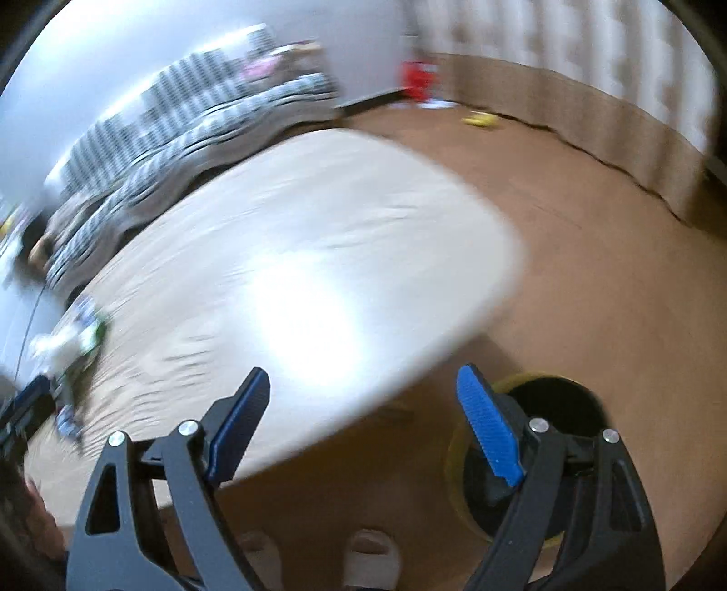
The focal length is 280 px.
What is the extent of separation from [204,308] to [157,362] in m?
0.080

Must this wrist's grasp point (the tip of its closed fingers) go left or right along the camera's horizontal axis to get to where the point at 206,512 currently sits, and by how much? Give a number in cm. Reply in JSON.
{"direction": "left", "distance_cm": 3.6}

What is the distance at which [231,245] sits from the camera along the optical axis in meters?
0.304

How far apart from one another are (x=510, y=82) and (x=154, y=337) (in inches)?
77.22

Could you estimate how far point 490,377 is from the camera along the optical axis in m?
0.576

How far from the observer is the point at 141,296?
302mm

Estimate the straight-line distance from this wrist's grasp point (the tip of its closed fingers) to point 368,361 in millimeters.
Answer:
56

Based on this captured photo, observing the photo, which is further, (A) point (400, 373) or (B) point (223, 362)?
(B) point (223, 362)

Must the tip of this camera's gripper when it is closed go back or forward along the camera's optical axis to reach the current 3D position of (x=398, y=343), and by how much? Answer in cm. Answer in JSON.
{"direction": "forward", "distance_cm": 5.9}

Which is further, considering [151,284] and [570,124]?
[570,124]

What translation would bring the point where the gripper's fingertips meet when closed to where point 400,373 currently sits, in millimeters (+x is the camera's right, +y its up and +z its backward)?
(22, -13, -47)

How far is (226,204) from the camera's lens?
1.233 ft

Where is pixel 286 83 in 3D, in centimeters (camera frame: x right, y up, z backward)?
(-33.4, 90.7, -89.1)

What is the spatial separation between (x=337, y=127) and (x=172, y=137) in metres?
0.891

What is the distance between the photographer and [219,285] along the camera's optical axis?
26.6 centimetres

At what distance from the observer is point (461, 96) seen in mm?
1525

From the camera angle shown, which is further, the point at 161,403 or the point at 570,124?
the point at 570,124

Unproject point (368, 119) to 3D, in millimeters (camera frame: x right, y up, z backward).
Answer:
(25, 1239, -1655)

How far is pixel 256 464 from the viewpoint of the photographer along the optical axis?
15.3 cm

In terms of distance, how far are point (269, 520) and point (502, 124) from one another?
208.7cm

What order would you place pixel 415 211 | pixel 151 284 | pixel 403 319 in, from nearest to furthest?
pixel 403 319 → pixel 415 211 → pixel 151 284

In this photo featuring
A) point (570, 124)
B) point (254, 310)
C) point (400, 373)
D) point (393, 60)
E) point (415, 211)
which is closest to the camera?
point (400, 373)

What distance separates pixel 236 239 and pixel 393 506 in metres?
0.570

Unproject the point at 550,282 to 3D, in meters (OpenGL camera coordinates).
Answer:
(0.533, 0.043, -0.673)

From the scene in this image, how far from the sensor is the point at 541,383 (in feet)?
1.040

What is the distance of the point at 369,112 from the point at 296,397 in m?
2.129

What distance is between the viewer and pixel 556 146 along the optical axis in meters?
1.092
